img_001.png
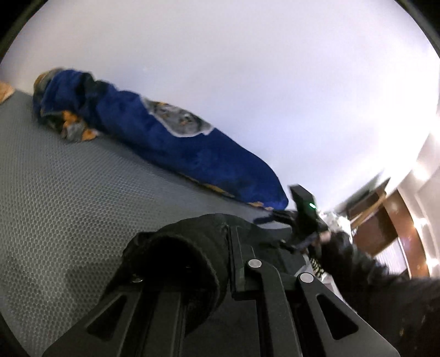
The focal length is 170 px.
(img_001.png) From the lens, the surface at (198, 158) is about three hundred twelve millimetres away.
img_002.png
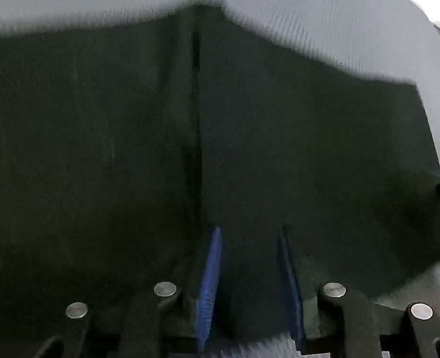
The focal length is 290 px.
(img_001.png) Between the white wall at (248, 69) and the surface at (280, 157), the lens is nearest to the white wall at (248, 69).
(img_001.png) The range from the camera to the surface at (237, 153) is three hundred eighty-three millimetres.
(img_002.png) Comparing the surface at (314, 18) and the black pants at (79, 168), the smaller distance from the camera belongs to the black pants at (79, 168).
